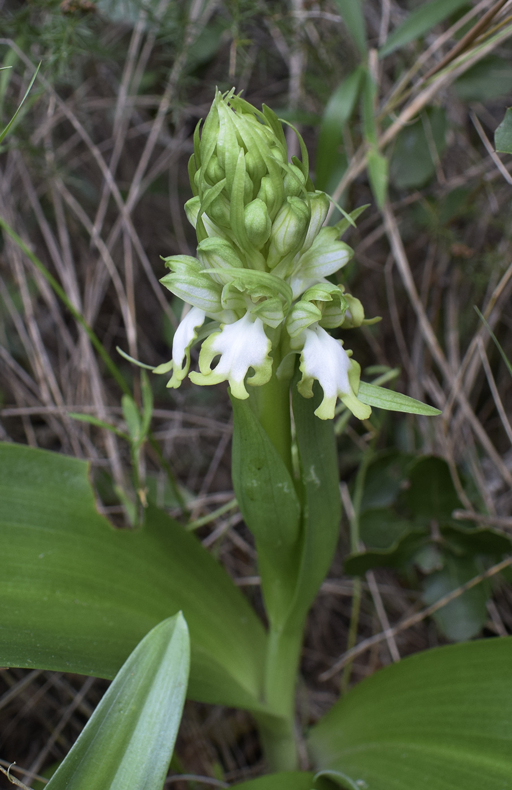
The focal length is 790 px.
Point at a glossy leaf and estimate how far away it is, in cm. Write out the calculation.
Location: (335, 127)
Opposite edges: (318, 187), (357, 67)
Span in the image = sqrt((357 - 318)^2 + (187 - 67)^2) = 126 px
Real span: about 5.7 cm
Depth = focal length * real span / span in the image = 790 * 5.7 / 126 = 35.7 cm
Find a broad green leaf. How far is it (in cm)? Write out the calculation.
Location: (315, 496)
Opposite edges: (303, 614), (315, 382)
Span in the image = sqrt((315 - 303)^2 + (614 - 382)^2) = 232 px
Real span: about 7.9 cm
Depth = focal length * real span / span in the image = 790 * 7.9 / 232 = 26.9 cm
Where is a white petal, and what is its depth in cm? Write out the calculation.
Location: (236, 356)
Opposite edges: (200, 384), (264, 332)
Span in the image = sqrt((264 - 200)^2 + (384 - 332)^2) = 82 px
Real span: about 2.4 cm
Depth = focal length * real span / span in the image = 790 * 2.4 / 82 = 23.1 cm
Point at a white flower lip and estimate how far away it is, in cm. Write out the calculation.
Location: (328, 373)
Opposite edges: (308, 329), (359, 418)
Span in the image = sqrt((359 - 308)^2 + (418 - 329)^2) = 103 px
Real span: about 3.1 cm
Depth = focal length * real span / span in the image = 790 * 3.1 / 103 = 23.8 cm
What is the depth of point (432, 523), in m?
0.35
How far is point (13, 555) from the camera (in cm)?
26.1
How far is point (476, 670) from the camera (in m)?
0.27
